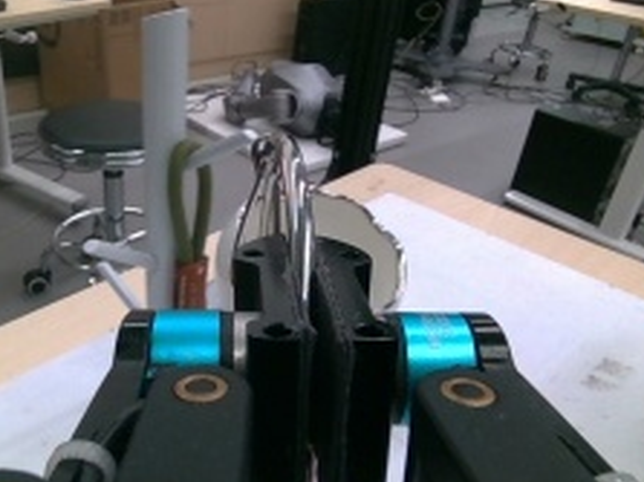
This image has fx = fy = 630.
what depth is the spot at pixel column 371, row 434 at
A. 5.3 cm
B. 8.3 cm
B.
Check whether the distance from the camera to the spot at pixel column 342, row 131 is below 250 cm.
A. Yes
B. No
A.
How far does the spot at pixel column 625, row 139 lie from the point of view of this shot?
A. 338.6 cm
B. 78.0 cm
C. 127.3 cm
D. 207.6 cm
D.
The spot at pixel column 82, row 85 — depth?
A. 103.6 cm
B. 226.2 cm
B.
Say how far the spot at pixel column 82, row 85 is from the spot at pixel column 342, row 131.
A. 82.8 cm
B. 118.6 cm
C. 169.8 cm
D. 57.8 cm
B.
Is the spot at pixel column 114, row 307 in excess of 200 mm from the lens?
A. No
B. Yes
B.
